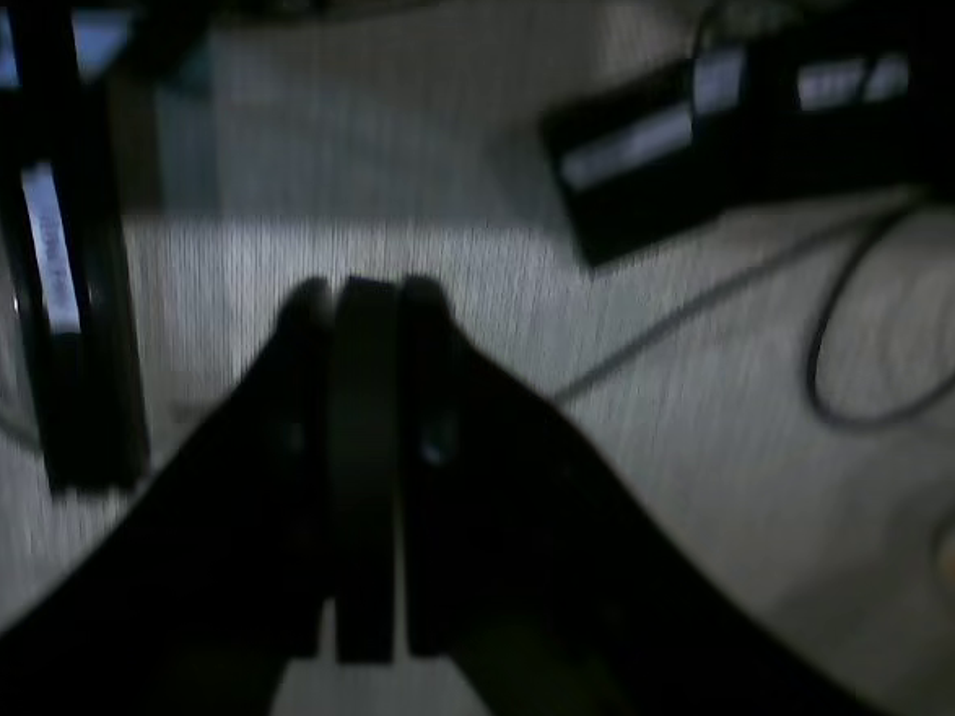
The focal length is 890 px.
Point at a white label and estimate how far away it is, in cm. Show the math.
Pixel: (38, 183)
Edge pixels: (36, 167), (65, 330)
Size in pixels = √((65 − 36)² + (330 − 167)²) = 166 px
Actual size ≈ 9.1 cm
Depth = focal length × actual size / size in pixels = 890 × 9.1 / 166 = 48.8 cm
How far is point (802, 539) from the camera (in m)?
0.709
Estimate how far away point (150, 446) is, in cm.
60.2
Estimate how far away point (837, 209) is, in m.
0.599
